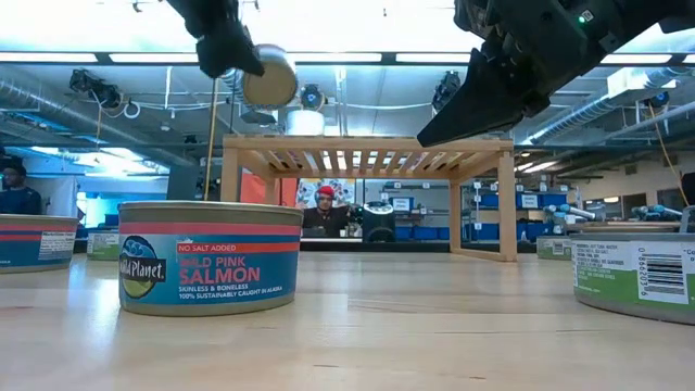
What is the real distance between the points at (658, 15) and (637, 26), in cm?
1.6
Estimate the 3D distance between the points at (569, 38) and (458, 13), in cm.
13.2
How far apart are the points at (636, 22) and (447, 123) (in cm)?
13.9
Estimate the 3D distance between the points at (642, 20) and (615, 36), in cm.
2.3
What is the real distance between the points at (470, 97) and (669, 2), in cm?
13.9
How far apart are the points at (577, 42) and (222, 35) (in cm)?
32.0
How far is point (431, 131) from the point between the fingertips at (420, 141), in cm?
1.4
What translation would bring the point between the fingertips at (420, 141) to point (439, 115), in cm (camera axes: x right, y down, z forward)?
1.2, -1.9, -1.5
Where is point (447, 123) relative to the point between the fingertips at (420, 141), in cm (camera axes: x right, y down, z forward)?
1.8, -1.2, -1.8
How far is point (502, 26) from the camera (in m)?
0.273
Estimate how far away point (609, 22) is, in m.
0.241
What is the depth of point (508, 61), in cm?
24.5
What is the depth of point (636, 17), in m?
0.241
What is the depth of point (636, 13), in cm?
23.9
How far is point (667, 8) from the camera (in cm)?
24.3
